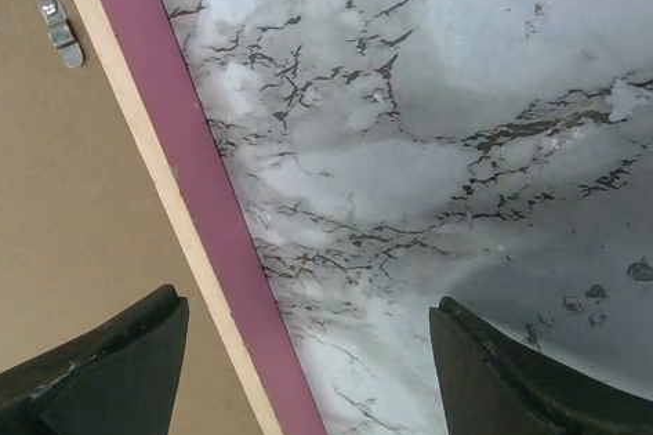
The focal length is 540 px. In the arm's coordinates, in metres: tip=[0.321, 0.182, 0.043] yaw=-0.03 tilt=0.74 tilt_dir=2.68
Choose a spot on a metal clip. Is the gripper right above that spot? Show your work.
Metal clip: pixel (61, 33)
Where the gripper would land: (370, 258)
Error right in the picture ≈ -0.128 m
Error up in the picture ≈ 0.055 m
Picture right, in the arm's axes = (cos(yaw), sin(yaw)) = (cos(-0.03), sin(-0.03)) = (1.000, -0.030)
Picture up, in the arm's axes = (-sin(yaw), cos(yaw)) = (0.030, 1.000)
Move = error right * picture right + error up * picture up = -0.128 * (1.000, -0.030) + 0.055 * (0.030, 1.000) = (-0.126, 0.059) m
Goal = tip + move = (0.321, 0.182) + (-0.126, 0.059) = (0.195, 0.241) m
Length of the move = sqrt((-0.126)^2 + 0.059^2) = 0.139 m
Lined up (within 0.02 m)? 0.139 >= 0.02, so no
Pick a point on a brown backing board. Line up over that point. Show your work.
Brown backing board: pixel (26, 225)
Where the gripper would land: (370, 258)
Error right in the picture ≈ -0.174 m
Error up in the picture ≈ -0.035 m (measured in the arm's xy plane; from this camera angle, the point appears above the landing spot)
Picture right, in the arm's axes = (cos(yaw), sin(yaw)) = (cos(-0.03), sin(-0.03)) = (1.000, -0.030)
Picture up, in the arm's axes = (-sin(yaw), cos(yaw)) = (0.030, 1.000)
Move = error right * picture right + error up * picture up = -0.174 * (1.000, -0.030) + (-0.035) * (0.030, 1.000) = (-0.175, -0.030) m
Goal = tip + move = (0.321, 0.182) + (-0.175, -0.030) = (0.146, 0.152) m
Length of the move = sqrt((-0.175)^2 + (-0.030)^2) = 0.178 m
Already lined up (within 0.02 m)? 0.178 >= 0.02, so no
